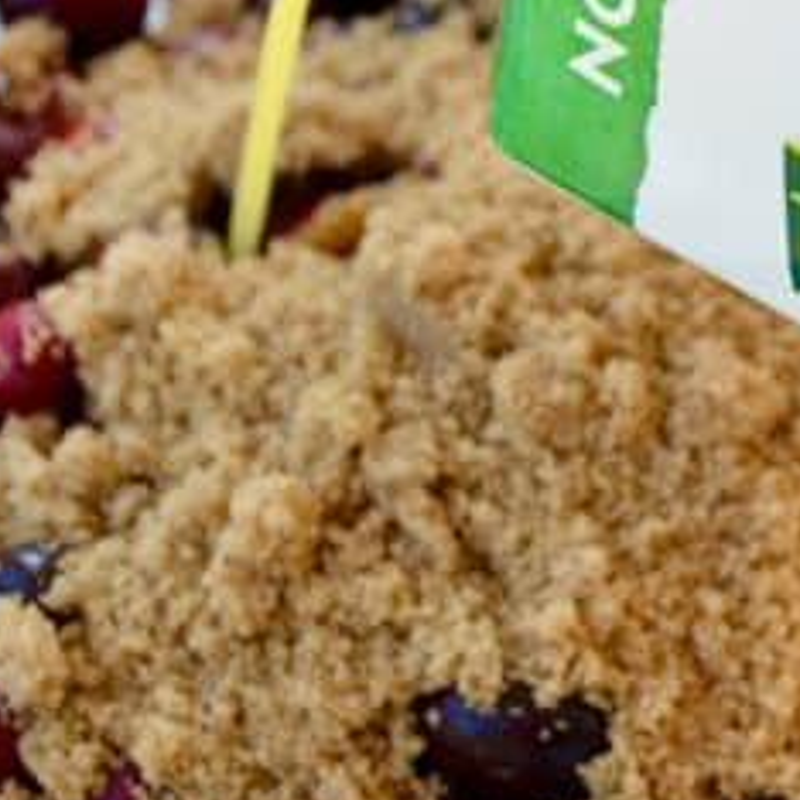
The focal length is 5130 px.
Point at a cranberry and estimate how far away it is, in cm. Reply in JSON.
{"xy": [511, 750], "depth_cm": 50.8}
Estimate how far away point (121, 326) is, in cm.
54.8
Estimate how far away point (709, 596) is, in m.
0.52
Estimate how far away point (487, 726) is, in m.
0.51
